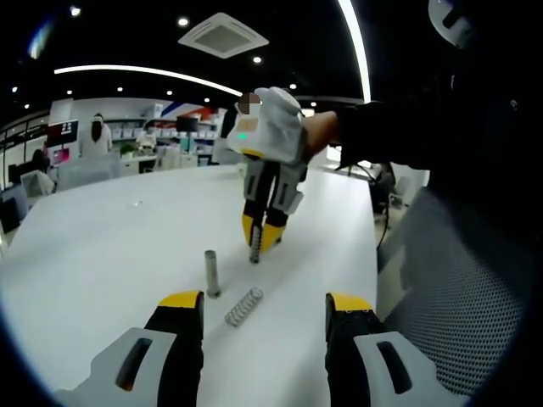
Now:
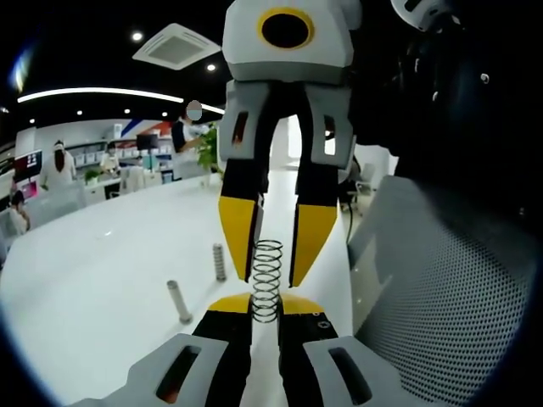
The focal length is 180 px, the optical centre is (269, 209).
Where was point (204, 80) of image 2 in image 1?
[249, 71]
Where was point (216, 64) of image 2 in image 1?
[262, 57]
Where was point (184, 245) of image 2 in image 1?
[219, 225]
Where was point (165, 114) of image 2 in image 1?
[207, 100]
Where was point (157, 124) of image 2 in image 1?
[198, 108]
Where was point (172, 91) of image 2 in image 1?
[216, 78]
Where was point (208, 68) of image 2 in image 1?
[254, 60]
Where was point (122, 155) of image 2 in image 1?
[160, 134]
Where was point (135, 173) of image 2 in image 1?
[171, 153]
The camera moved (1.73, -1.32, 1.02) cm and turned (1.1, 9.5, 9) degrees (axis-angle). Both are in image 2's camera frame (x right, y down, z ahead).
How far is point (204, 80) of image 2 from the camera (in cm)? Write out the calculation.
Match in image 1: (249, 71)
Lens distortion: too large to triangulate
Estimated depth ≈ 298.5 cm
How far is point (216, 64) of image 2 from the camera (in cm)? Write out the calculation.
Match in image 1: (262, 57)
Lens distortion: too large to triangulate
Estimated depth ≈ 256.1 cm
